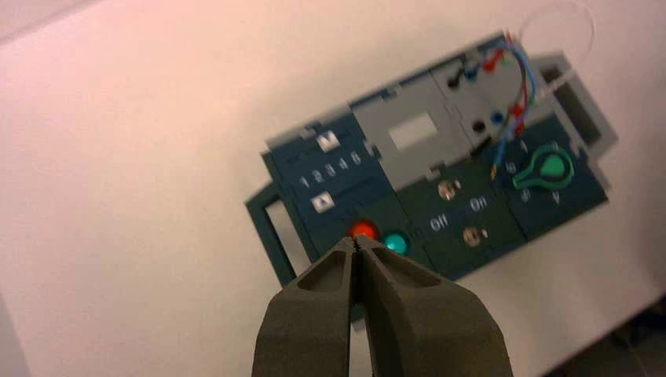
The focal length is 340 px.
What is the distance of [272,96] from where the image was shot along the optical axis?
46.4 cm

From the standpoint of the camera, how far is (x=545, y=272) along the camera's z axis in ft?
1.385

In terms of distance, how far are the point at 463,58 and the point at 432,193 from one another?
158 millimetres

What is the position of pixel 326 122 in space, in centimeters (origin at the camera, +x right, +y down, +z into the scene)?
(-0.6, -7.5, 36.7)

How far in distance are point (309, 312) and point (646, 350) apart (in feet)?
2.212

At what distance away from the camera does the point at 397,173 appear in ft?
1.174

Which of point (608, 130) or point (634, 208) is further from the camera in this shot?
point (634, 208)

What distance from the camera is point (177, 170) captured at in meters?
0.450

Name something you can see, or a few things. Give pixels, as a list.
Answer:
- red button (364, 229)
- green button (395, 243)

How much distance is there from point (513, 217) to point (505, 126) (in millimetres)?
96

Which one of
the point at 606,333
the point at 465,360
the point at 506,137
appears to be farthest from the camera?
the point at 606,333

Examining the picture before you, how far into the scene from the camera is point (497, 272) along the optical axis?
423 millimetres

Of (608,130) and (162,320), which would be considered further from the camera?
(162,320)

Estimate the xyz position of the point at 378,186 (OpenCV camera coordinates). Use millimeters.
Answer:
(49, -5, 356)

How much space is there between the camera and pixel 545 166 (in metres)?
0.336

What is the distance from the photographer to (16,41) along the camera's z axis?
0.483m

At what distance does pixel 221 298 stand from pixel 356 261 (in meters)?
0.355

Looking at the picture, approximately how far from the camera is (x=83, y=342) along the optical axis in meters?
0.418
